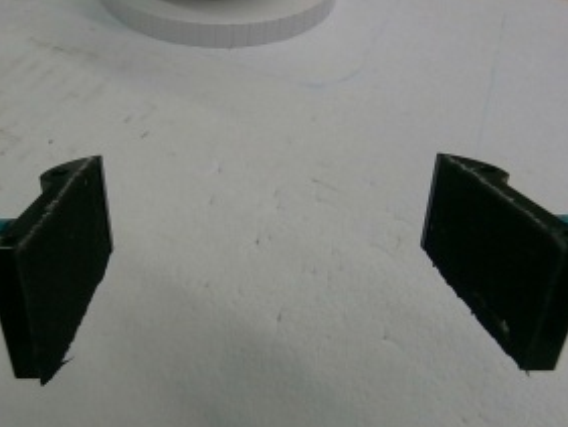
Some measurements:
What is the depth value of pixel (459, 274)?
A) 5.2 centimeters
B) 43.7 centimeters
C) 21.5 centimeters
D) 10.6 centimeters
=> D)
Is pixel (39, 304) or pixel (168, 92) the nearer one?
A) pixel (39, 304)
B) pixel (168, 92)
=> A)
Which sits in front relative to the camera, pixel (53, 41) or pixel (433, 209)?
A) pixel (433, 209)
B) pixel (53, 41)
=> A)
